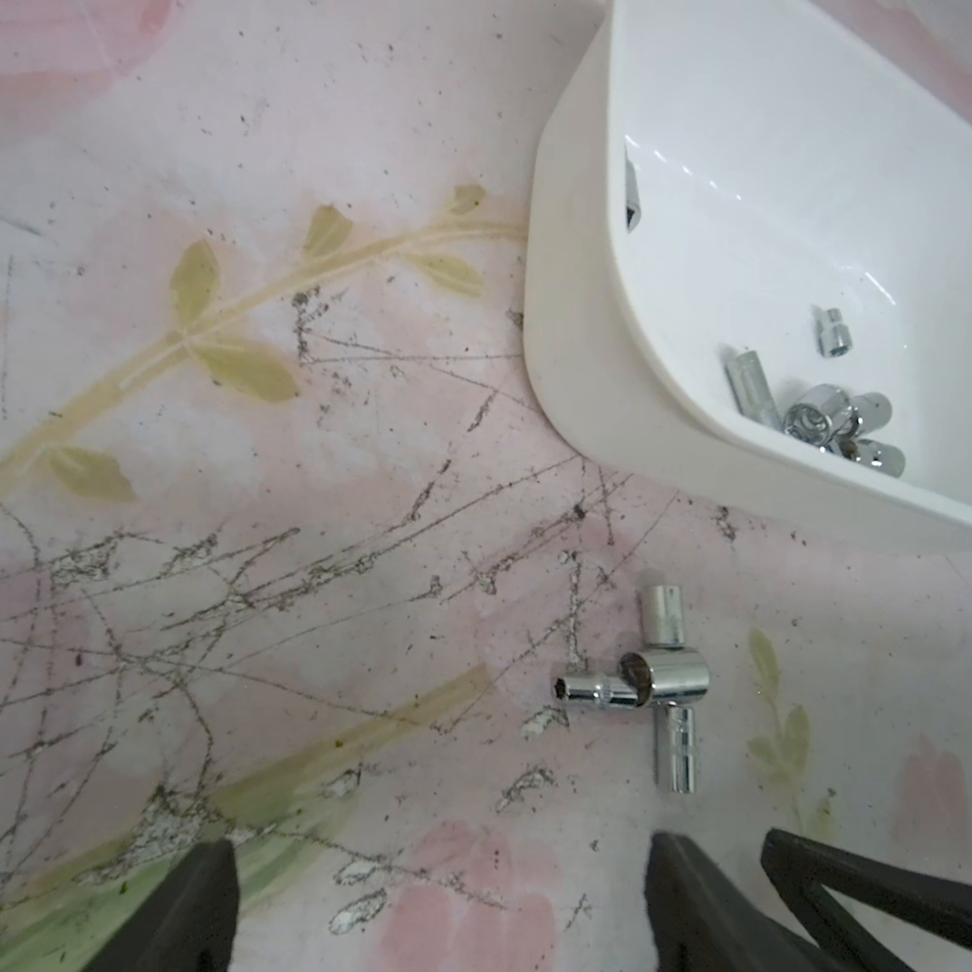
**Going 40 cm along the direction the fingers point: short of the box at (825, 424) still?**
No.

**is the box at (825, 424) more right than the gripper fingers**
Yes.

